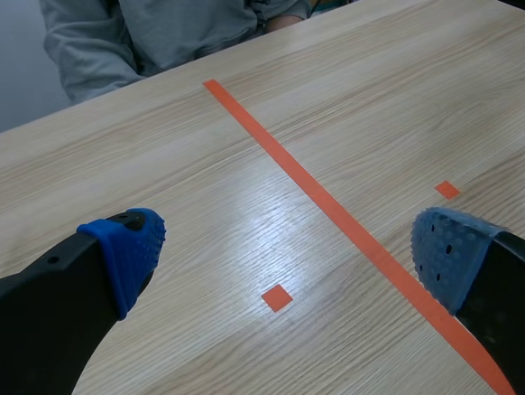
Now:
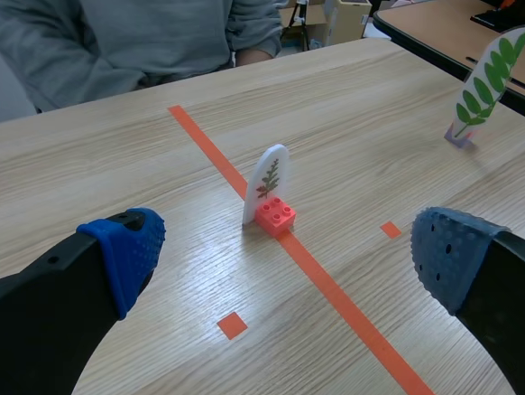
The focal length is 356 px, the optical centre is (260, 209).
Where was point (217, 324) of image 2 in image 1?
[262, 296]
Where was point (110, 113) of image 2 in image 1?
[147, 94]
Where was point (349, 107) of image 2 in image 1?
[395, 60]
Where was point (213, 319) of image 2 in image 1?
[257, 292]
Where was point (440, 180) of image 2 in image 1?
[505, 131]
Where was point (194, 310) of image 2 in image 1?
[238, 284]
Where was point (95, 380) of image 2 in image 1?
[146, 352]
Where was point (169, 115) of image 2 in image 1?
[204, 90]
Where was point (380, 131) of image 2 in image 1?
[431, 83]
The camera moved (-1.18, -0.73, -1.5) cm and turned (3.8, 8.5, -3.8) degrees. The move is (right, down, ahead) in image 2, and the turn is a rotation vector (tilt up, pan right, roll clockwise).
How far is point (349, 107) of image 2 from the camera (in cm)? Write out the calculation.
In image 1: (395, 60)
Lens distortion: small
With the camera's turn undone = (395, 60) rotated by (-3.8, -8.5, 3.8) degrees = (343, 100)
Parallax in y = 100 - 107 = -7 px, too small to triangulate
Depth ≈ 56.8 cm
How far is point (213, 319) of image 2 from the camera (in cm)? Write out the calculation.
In image 1: (257, 292)
Lens distortion: small
With the camera's turn undone = (257, 292) rotated by (-3.8, -8.5, 3.8) degrees = (197, 316)
Parallax in x = 197 - 213 = -16 px
Pixels from centre = 197 - 260 = -63 px
Depth = (focal length × move right - pixels from centre × move ahead) / parallax = (356 × (-1.18) - (-63) × (-1.5)) / (-16) = (-420.08 - 94.5) / (-16) = -514.58 / (-16) = 32.2 cm
